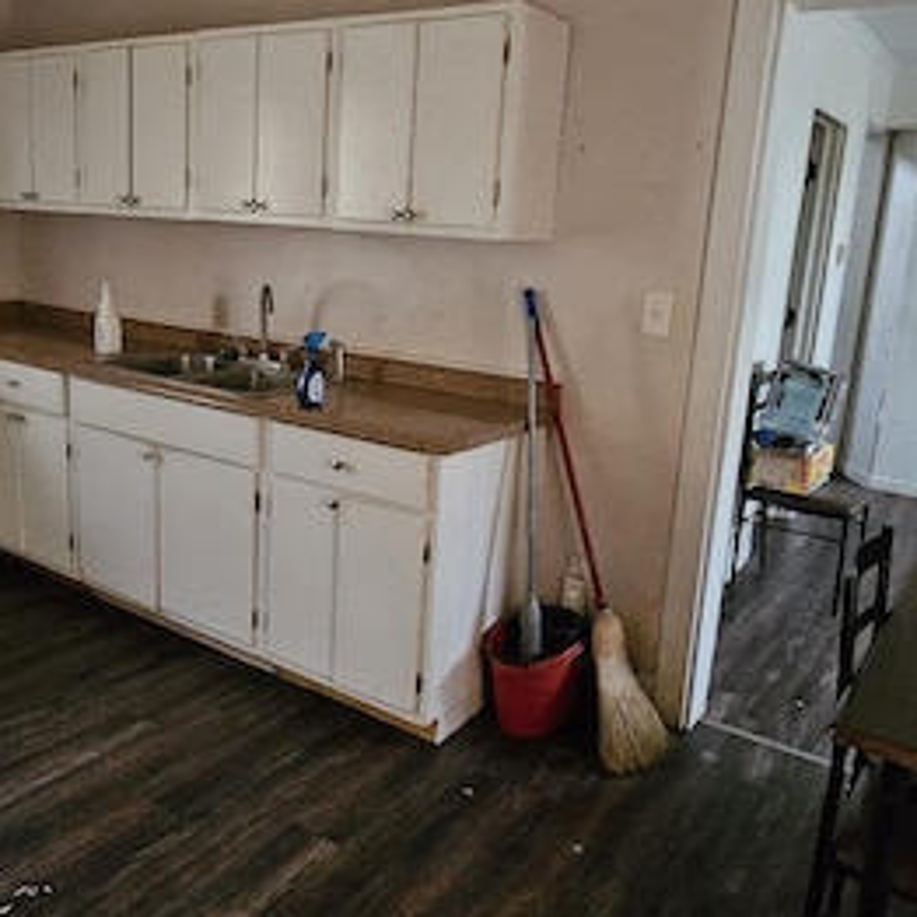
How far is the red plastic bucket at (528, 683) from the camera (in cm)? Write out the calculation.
Opposite edges: (543, 605), (543, 740)
True size ≈ 39.7 cm
Size in the image = 740 − 605 = 135 px
Focal length ≈ 930 px
Distance = focal length × true size / size in the image = 930 × 39.7 / 135 = 273.5 cm
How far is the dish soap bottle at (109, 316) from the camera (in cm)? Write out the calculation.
Opposite edges: (106, 283), (109, 358)
True size ≈ 29.7 cm
Size in the image = √((109 − 106)² + (358 − 283)²) = 75 px
Distance = focal length × true size / size in the image = 930 × 29.7 / 75 = 368.3 cm
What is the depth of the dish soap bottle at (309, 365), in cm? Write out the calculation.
Opposite edges: (312, 330), (310, 409)
True size ≈ 24.1 cm
Size in the image = √((312 − 310)² + (409 − 330)²) = 79 px
Distance = focal length × true size / size in the image = 930 × 24.1 / 79 = 283.7 cm
